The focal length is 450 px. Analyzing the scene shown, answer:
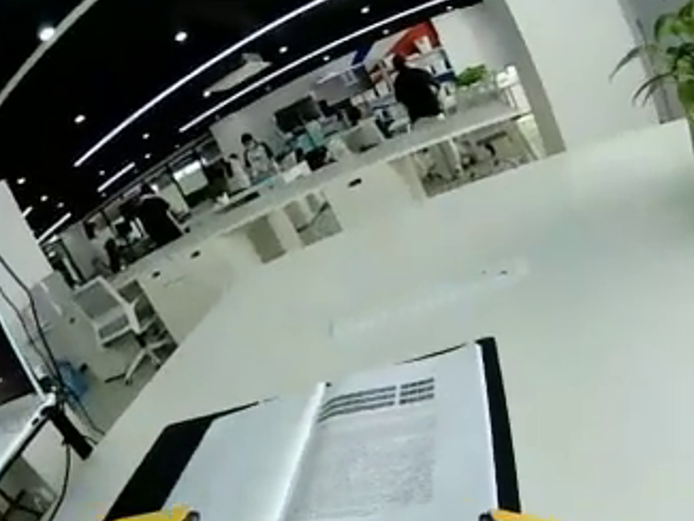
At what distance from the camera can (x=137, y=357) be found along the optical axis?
3.082 meters

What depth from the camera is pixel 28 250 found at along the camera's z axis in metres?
3.805

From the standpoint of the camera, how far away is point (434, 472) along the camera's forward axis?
316 millimetres

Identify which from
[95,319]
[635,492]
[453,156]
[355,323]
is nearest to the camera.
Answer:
[635,492]

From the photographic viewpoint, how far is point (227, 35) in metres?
4.612

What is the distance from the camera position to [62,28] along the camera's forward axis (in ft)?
7.779

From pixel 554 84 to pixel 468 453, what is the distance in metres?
2.677

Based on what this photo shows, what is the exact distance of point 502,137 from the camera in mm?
3985

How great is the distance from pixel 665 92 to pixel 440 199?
2893 mm

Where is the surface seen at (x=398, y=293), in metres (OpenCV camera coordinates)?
(0.079, 0.050, 0.691)

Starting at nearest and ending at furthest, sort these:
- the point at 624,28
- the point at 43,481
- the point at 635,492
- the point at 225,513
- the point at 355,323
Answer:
the point at 635,492
the point at 225,513
the point at 355,323
the point at 43,481
the point at 624,28

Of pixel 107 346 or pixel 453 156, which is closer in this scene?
pixel 107 346

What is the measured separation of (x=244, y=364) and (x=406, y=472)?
43.2 centimetres

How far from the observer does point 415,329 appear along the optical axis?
1.847 feet

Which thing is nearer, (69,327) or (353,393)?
(353,393)

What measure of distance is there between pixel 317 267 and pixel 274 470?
2.162ft

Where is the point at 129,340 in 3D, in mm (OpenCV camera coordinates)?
(-1677, 580, 3145)

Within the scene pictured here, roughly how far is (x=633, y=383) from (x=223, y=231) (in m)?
2.692

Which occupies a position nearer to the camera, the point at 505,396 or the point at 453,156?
the point at 505,396

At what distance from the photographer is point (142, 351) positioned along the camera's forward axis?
309.9cm

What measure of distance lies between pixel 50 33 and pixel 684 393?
3446 millimetres

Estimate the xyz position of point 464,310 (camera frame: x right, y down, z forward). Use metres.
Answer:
(0.149, 0.061, 0.556)

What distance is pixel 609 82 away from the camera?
2307 millimetres
